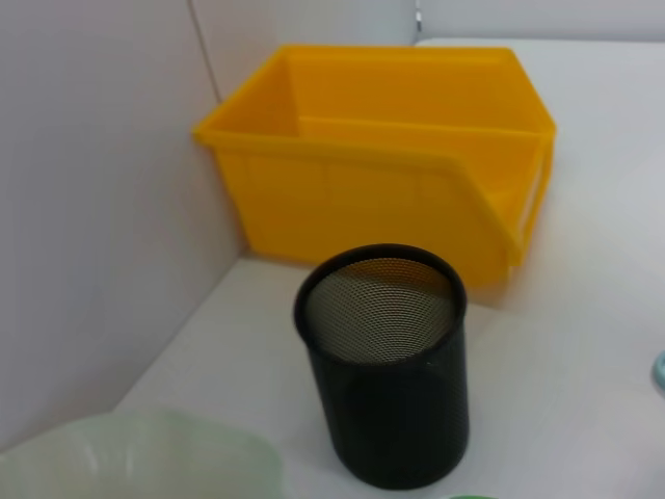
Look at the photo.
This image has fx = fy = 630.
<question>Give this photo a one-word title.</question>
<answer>Containers</answer>
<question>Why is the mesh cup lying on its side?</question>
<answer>It isn't; it's standing upright.</answer>
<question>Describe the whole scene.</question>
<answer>A black mesh cup stands on a white surface in front of an open yellow-orange plastic bin, beside a pale wall or panel. Part of a pale green, translucent object shows at the lower left, and small bits of green and teal objects peek in at the edges.</answer>
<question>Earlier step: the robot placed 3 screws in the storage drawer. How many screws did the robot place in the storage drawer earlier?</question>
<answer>The robot placed 3 screws in the storage drawer.</answer>
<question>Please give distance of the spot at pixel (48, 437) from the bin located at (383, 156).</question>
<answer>Around 9.4in, point to point.</answer>
